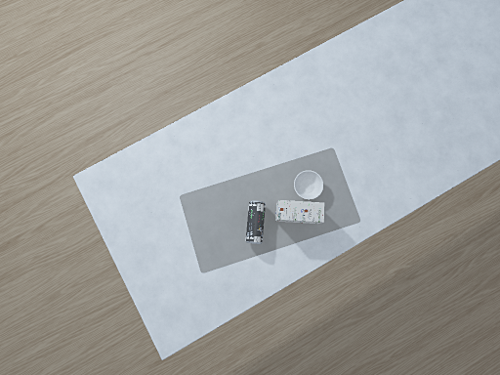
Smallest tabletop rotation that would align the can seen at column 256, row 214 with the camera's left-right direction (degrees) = 85
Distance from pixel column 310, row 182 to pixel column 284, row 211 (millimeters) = 167
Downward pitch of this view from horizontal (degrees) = 81
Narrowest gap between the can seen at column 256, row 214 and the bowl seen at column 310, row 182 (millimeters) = 104
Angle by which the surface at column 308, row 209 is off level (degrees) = 0
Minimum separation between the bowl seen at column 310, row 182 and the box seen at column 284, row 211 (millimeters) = 15
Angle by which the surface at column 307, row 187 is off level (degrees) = 1
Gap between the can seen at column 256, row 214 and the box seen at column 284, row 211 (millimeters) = 37
